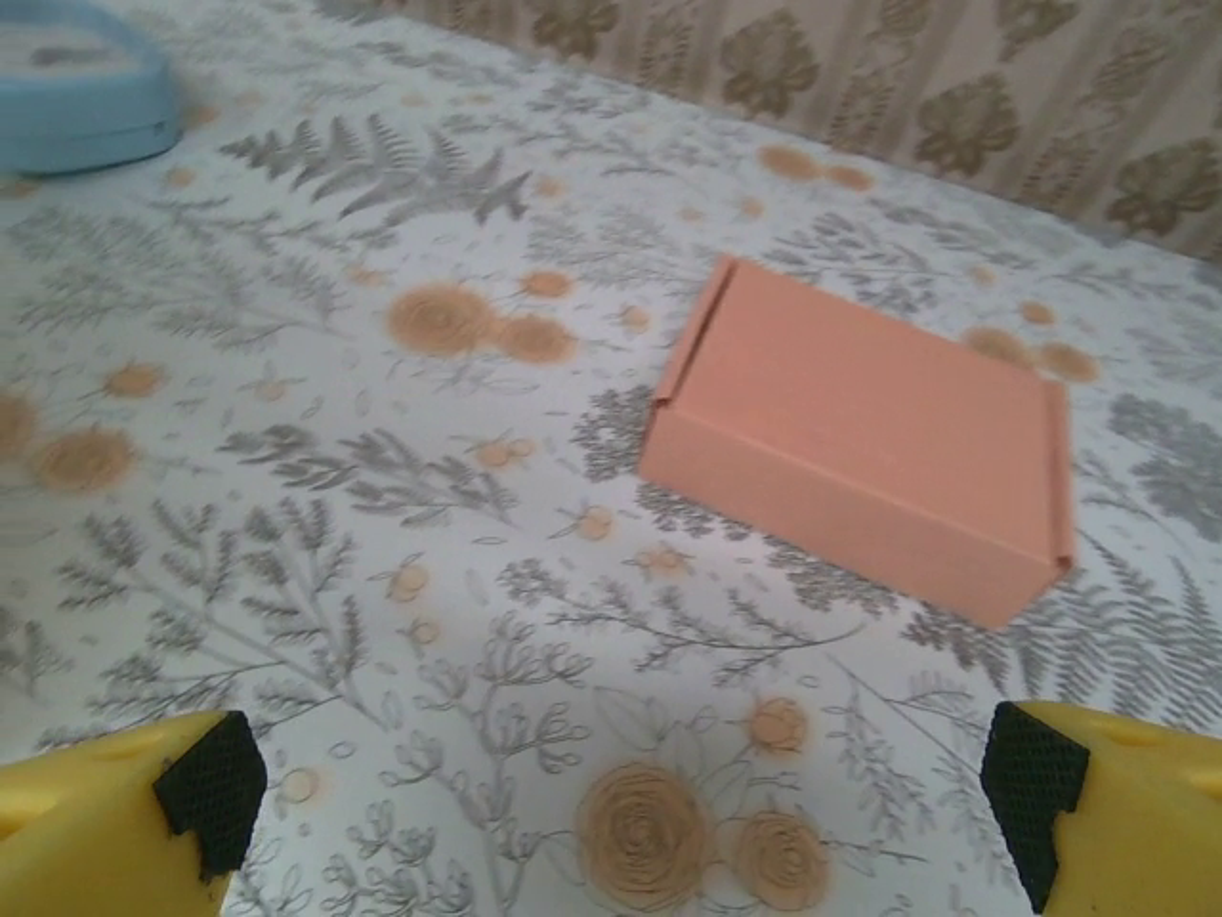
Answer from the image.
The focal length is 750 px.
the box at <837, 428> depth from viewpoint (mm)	270
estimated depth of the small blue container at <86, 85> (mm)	315
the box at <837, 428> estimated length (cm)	15
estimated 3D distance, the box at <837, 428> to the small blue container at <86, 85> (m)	0.34
